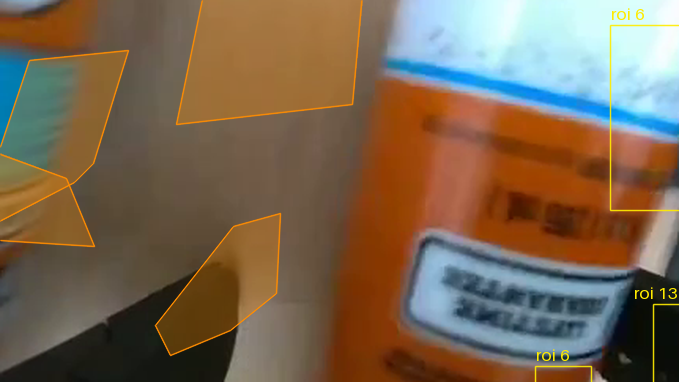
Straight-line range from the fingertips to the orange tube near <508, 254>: 4.5 centimeters.
